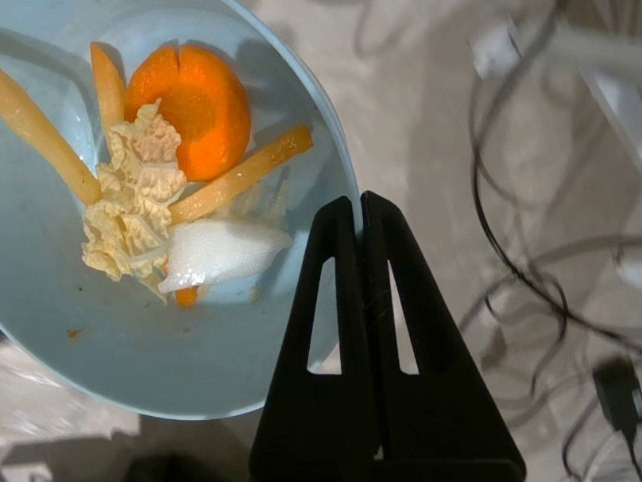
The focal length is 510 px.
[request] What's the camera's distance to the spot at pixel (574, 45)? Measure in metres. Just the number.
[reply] 0.374
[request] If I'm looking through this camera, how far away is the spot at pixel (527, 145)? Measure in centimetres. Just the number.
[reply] 55.6
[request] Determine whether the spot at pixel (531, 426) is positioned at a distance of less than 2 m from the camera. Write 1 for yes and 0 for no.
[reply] 1
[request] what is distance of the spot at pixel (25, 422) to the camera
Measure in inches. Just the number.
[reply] 27.1
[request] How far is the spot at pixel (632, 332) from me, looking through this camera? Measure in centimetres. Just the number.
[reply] 69.4
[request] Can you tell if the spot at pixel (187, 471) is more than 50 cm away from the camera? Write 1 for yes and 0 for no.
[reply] 1
